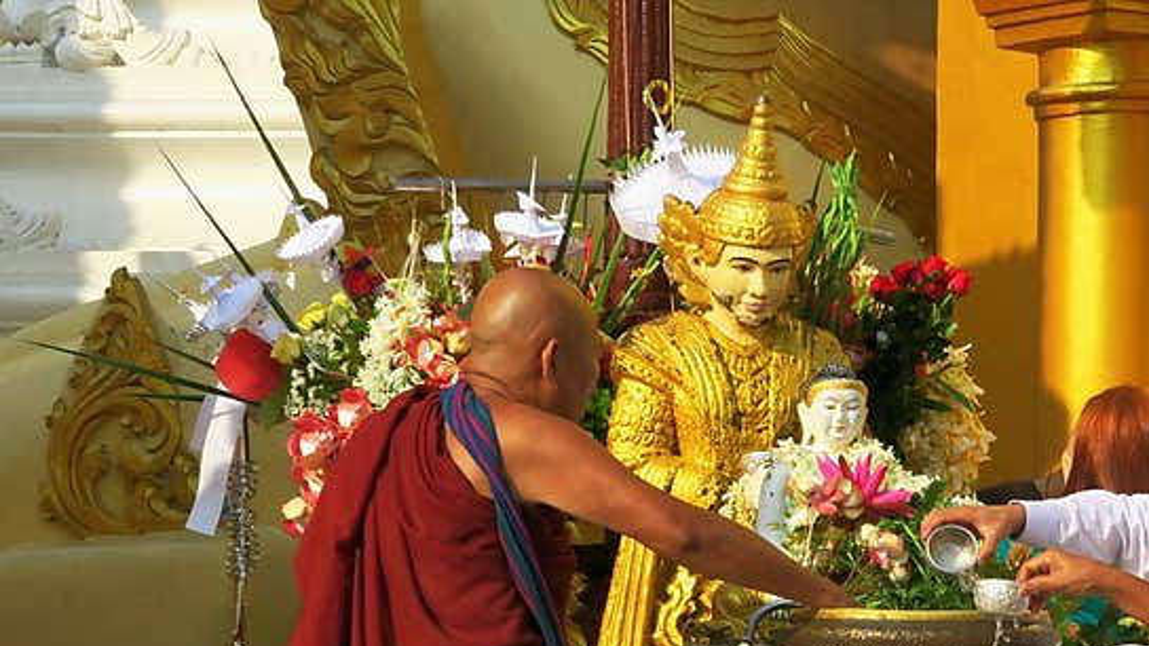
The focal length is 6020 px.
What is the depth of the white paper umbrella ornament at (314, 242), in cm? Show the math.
Opposite edges: (277, 248), (344, 236)
True size ≈ 11.1 cm
Size in the image = sqrt((344 - 277)^2 + (248 - 236)^2) = 68 px
Depth = focal length * true size / size in the image = 6020 * 11.1 / 68 = 982.7 cm
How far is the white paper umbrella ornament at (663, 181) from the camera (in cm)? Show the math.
Opposite edges: (710, 146), (633, 240)
True size ≈ 19.9 cm
Size in the image = sqrt((710 - 633)^2 + (240 - 146)^2) = 122 px
Depth = focal length * true size / size in the image = 6020 * 19.9 / 122 = 982.0 cm
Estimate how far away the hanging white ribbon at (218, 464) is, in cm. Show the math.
Opposite edges: (228, 397), (195, 533)
True size ≈ 23.7 cm
Size in the image = sqrt((228 - 195)^2 + (533 - 397)^2) = 140 px
Depth = focal length * true size / size in the image = 6020 * 23.7 / 140 = 1019.1 cm
